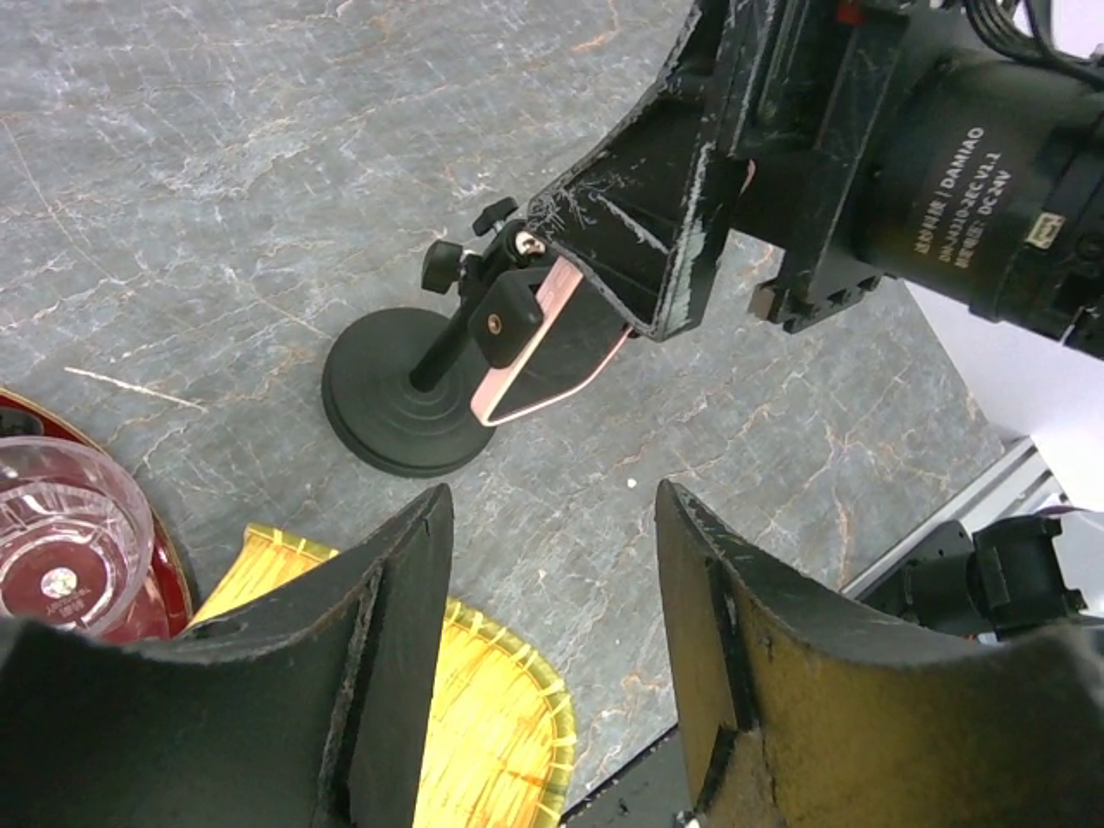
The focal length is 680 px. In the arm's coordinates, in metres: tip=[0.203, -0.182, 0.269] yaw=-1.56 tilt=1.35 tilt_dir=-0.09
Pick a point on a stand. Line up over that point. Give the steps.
Stand: at (406, 411)
Going straight down, the gripper lands at: (349, 640)
Offset right in the picture ≈ 0.012 m
Offset up in the picture ≈ 0.131 m
Picture right, in the arm's axes = (cos(yaw), sin(yaw)) = (cos(-1.56), sin(-1.56)) = (0.011, -1.000)
Picture up, in the arm's axes = (-sin(yaw), cos(yaw)) = (1.000, 0.011)
Move = offset right × picture right + offset up × picture up = 0.012 × (0.011, -1.000) + 0.131 × (1.000, 0.011) = (0.131, -0.011) m
Goal = tip + move = (0.203, -0.182) + (0.131, -0.011) = (0.334, -0.193) m
Length of the move = √(0.131² + (-0.011)²) = 0.131 m
Already lined up (within 0.02 m)? 0.131 ≥ 0.02, so no
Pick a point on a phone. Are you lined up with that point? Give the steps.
Phone: at (556, 351)
Going straight down, the gripper lands at: (349, 640)
Offset right in the picture ≈ 0.043 m
Offset up in the picture ≈ 0.101 m
Picture right, in the arm's axes = (cos(yaw), sin(yaw)) = (cos(-1.56), sin(-1.56)) = (0.011, -1.000)
Picture up, in the arm's axes = (-sin(yaw), cos(yaw)) = (1.000, 0.011)
Move = offset right × picture right + offset up × picture up = 0.043 × (0.011, -1.000) + 0.101 × (1.000, 0.011) = (0.101, -0.042) m
Goal = tip + move = (0.203, -0.182) + (0.101, -0.042) = (0.304, -0.224) m
Length of the move = √(0.101² + (-0.042)²) = 0.109 m
Lined up (within 0.02 m)? 0.109 ≥ 0.02, so no
